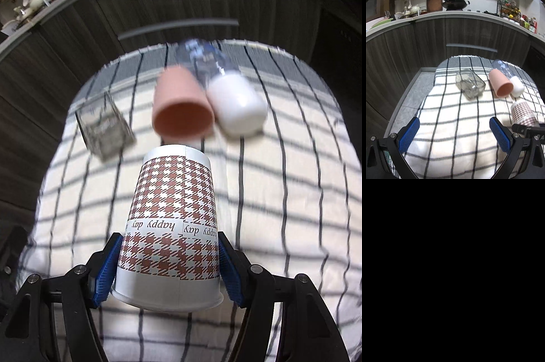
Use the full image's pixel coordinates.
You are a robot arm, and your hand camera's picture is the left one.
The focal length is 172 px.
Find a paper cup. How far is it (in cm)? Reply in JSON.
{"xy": [172, 222], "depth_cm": 8.5}
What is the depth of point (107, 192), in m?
0.229
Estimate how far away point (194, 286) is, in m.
0.073
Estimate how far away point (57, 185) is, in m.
0.259
